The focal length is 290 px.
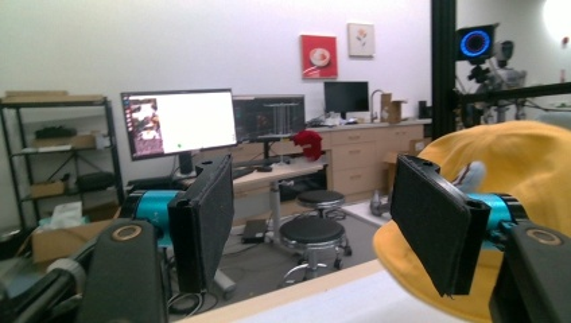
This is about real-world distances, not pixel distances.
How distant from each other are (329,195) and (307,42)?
88.10 inches

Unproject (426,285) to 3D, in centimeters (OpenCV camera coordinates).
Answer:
(11.2, 10.0, 23.1)

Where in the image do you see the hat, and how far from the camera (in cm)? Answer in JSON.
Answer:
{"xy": [532, 162], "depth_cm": 22.3}

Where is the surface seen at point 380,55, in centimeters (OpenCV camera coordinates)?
(124.8, -139.0, 384.2)

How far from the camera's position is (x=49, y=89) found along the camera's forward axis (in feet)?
8.35

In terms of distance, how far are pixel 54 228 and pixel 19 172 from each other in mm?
888

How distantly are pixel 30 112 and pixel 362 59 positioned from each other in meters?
3.55

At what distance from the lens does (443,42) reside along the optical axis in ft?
4.37

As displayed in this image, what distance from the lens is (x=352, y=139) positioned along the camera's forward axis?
10.197ft

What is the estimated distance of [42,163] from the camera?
259.9cm

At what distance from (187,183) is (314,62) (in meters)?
2.54

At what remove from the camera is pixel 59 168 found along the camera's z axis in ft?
8.71

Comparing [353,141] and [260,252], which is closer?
[260,252]

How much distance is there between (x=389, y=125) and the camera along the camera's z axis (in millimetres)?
3285

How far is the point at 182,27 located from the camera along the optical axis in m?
2.92

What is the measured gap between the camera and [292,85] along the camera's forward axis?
3.43 m

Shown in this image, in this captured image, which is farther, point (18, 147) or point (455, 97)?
point (18, 147)

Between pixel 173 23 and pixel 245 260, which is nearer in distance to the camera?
pixel 245 260
